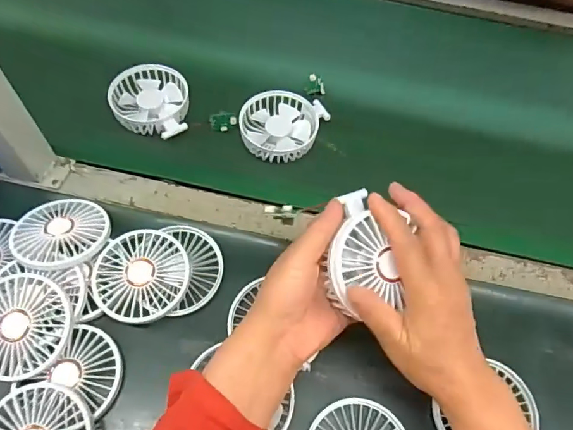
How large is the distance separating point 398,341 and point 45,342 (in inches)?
11.85

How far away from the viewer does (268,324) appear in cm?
32.9

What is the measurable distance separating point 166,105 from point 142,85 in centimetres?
4.2

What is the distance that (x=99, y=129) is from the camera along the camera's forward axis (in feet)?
2.153

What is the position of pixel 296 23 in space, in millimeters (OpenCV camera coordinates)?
(18, -320, 758)

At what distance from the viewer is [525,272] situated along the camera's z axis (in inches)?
18.43

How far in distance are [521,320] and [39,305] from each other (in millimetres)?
447

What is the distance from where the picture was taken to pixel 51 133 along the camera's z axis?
0.604 metres

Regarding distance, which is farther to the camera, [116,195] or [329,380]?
[116,195]

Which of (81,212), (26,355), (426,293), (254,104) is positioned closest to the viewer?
(426,293)

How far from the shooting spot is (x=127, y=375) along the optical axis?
1.369 ft

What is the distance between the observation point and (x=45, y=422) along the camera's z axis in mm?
387

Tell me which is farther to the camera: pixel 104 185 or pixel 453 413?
pixel 104 185

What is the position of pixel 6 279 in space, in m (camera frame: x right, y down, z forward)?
(-0.249, 0.057, 0.411)

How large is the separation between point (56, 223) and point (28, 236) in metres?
0.027

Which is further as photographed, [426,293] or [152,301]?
[152,301]

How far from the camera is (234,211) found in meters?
0.494

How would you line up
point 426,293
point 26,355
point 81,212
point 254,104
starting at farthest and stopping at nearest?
point 254,104 > point 81,212 > point 26,355 > point 426,293

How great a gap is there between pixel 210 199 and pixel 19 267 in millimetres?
191

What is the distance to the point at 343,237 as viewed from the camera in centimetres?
34.8

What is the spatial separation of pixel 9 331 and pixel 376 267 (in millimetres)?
315

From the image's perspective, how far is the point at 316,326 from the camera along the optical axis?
13.65 inches

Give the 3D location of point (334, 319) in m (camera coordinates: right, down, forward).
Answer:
(0.038, 0.082, 0.364)
